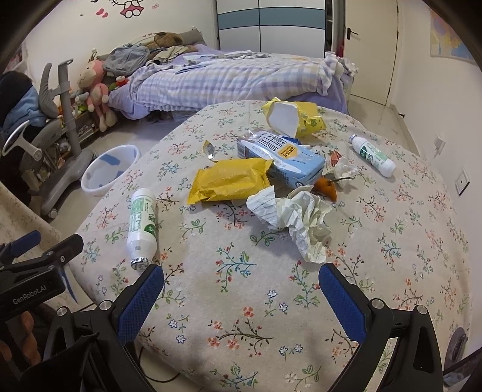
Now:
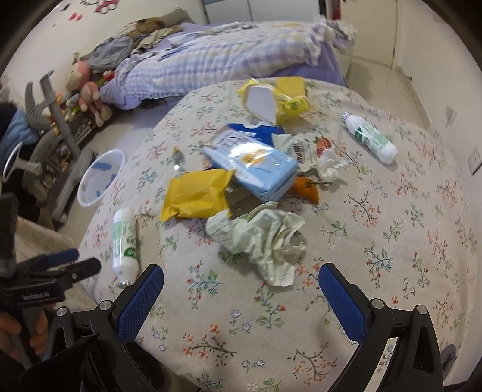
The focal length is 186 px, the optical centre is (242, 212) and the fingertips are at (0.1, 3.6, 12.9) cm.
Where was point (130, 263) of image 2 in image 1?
[150, 240]
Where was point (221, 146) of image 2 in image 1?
[258, 141]
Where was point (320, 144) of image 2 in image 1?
[333, 156]
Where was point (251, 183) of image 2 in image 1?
[289, 170]
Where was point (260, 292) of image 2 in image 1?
[295, 271]
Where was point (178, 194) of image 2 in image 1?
[209, 179]
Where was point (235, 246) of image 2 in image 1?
[279, 219]
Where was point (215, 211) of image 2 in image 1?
[257, 189]
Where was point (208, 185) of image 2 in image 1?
[249, 168]
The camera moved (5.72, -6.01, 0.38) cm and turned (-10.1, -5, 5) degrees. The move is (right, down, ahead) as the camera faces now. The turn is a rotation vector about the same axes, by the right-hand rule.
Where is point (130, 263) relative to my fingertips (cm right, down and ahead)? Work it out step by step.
In image 1: (150, 240)
Lens distortion: too large to triangulate
Depth by eye ≈ 19.9 cm
Right of the camera ≈ -14.3 cm
Down from the camera ≈ 6.5 cm
From the fingertips = (right, down, depth) - fingertips = (-14.3, 6.5, 19.9) - (0.1, 3.6, 12.9) = (-14.4, 2.9, 7.0) cm
If I closed now, would that point be between the fingertips? no
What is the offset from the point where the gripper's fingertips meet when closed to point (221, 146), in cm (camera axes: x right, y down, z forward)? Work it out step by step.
In image 1: (258, 141)
Lens distortion: small
Corrected for the turn = (258, 141) rotated by (10.1, 5, -5) degrees = (268, 97)
Shift in y = 97 - 146 = -49 px
Pixels from centre = 97 - 212 = -115 px
Depth = (focal length × move down - pixels from centre × move ahead) / shift = (186 × (-6.01) - (-115) × 0.38) / (-49) = (-1117.86 - (-43.7)) / (-49) = -1074.16 / (-49) = 21.9 cm
Right of the camera ≈ -2.7 cm
Down from the camera ≈ -8.2 cm
From the fingertips = (right, down, depth) - fingertips = (-2.7, -8.2, 21.9) - (0.1, 3.6, 12.9) = (-2.8, -11.8, 9.0) cm
If I closed now, would that point be between the fingertips? no
